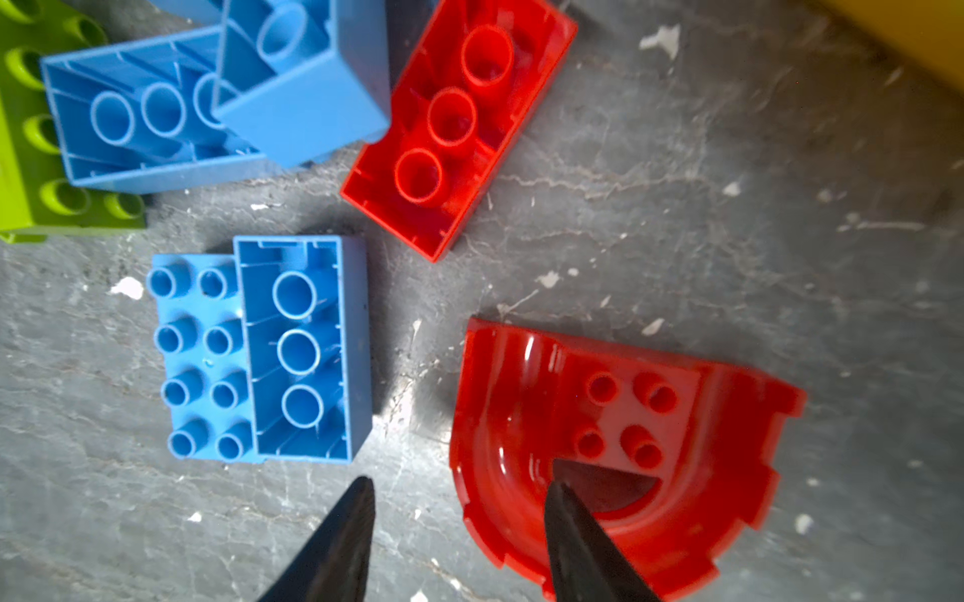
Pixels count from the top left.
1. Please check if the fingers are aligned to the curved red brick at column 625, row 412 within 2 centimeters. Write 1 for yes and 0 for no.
0
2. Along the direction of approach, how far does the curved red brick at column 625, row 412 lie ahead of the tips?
Roughly 0.9 centimeters.
